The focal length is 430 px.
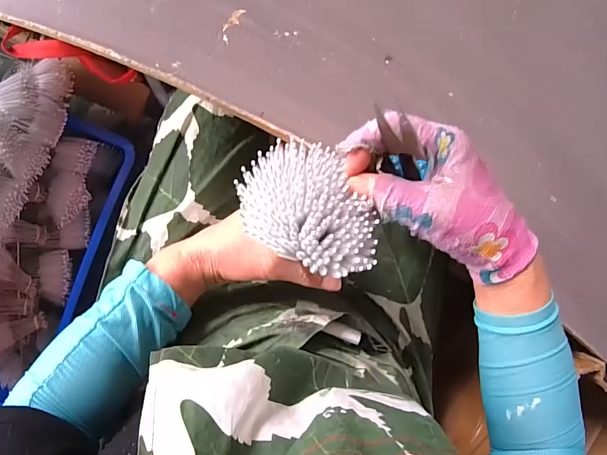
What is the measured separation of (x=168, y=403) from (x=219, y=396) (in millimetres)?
26

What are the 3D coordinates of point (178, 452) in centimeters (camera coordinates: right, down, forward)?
(-5.6, 10.2, 17.2)

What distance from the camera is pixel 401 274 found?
43.0 cm

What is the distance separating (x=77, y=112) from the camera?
0.849 metres

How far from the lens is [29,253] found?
2.229ft

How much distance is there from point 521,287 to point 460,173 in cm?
8.6

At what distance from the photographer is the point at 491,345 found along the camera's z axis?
0.291 metres

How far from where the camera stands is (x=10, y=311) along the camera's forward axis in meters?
0.642

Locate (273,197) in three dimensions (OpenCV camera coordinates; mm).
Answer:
(-19, -19, 270)

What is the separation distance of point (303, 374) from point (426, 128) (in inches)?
6.95

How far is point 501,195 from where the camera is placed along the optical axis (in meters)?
0.255

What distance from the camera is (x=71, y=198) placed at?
67.2 centimetres

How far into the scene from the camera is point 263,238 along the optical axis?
0.264 metres

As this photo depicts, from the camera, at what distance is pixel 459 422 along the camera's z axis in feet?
1.704

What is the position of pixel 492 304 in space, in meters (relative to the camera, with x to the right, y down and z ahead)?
(0.134, 0.049, 0.281)
